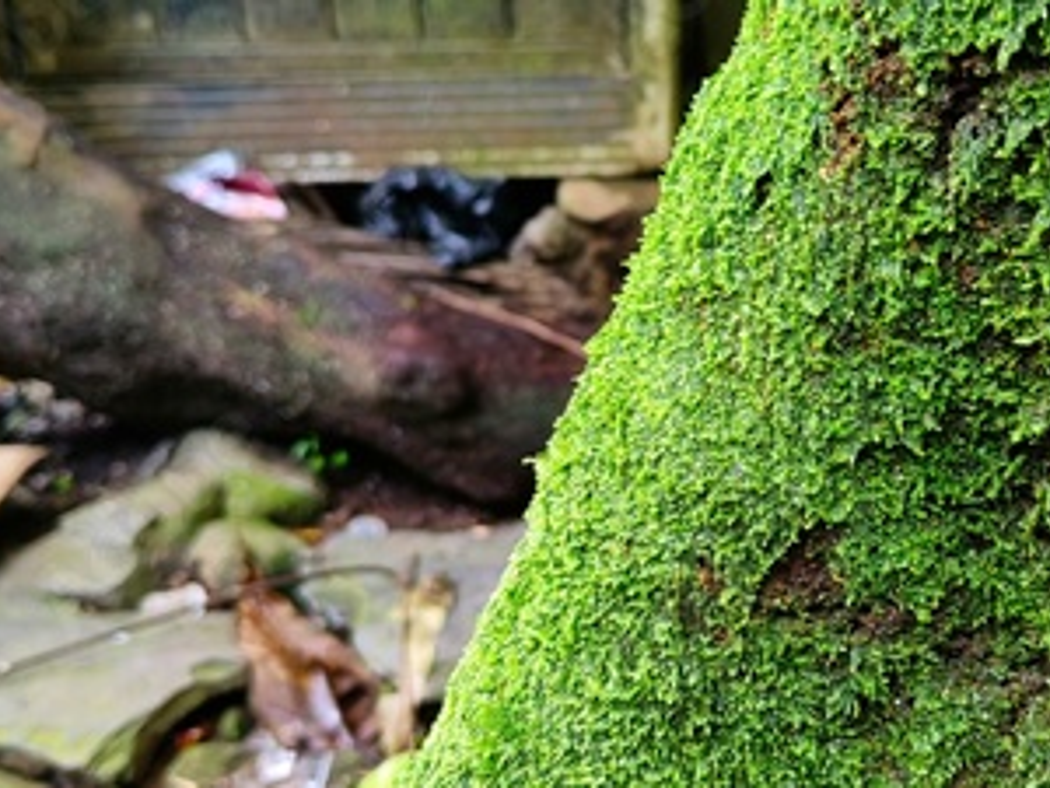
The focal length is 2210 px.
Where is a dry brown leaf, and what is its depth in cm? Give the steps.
Position in the image: (302, 677)
Endpoints: (243, 597), (362, 747)
Span in the image = √((362 − 243)² + (747 − 597)²) = 191 px
Physical span ≈ 16.3 cm
Distance = focal length × physical span ÷ span in the image = 2210 × 16.3 ÷ 191 = 188.6 cm
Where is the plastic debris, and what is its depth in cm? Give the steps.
Position in the image: (449, 211)
Endpoints: (358, 208), (537, 211)
Span in the image = √((537 − 358)² + (211 − 208)²) = 179 px
Physical span ≈ 20.8 cm
Distance = focal length × physical span ÷ span in the image = 2210 × 20.8 ÷ 179 = 256.8 cm
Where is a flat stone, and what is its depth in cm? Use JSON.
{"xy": [159, 520], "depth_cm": 210.5}
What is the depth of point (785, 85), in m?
1.171
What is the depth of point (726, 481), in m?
1.187
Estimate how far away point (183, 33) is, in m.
2.601
